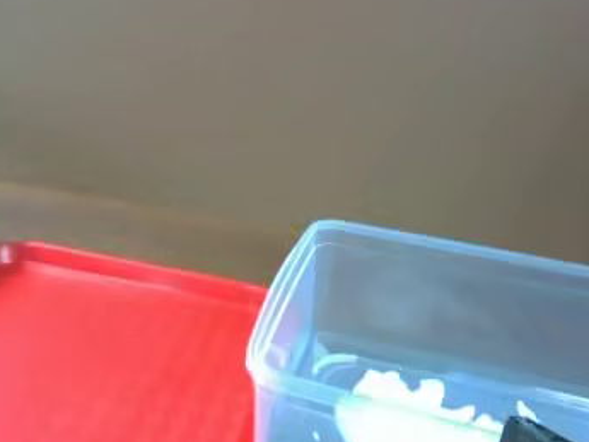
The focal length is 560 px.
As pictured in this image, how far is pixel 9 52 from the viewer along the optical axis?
60.5 cm

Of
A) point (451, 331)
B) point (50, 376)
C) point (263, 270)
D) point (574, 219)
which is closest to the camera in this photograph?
point (50, 376)

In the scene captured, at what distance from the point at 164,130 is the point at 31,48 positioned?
17.8 cm

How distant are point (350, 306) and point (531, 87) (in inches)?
11.59

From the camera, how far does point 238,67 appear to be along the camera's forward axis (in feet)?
1.893

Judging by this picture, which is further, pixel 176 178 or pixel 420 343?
pixel 176 178

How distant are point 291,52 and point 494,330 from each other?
330 millimetres

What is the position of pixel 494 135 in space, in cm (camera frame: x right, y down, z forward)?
(19.2, -8.3, 56.7)

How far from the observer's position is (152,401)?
34.2 centimetres

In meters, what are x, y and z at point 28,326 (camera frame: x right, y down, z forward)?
(-0.202, 0.080, 0.396)

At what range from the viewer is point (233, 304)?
0.456 m

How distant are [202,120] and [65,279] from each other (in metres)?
0.235

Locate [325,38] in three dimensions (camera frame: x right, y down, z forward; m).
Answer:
(0.028, -0.178, 0.555)

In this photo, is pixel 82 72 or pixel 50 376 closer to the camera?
pixel 50 376

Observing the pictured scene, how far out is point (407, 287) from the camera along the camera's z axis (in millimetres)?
391

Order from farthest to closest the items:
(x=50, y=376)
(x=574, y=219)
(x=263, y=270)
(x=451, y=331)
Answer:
(x=574, y=219), (x=263, y=270), (x=451, y=331), (x=50, y=376)

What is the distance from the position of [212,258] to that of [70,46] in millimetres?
290

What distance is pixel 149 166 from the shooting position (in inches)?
24.90

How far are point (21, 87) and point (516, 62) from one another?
528mm

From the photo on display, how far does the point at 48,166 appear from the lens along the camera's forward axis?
2.140 ft

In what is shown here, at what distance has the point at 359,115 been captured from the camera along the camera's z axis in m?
0.578

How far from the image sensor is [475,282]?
0.378 metres

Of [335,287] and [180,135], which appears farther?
[180,135]
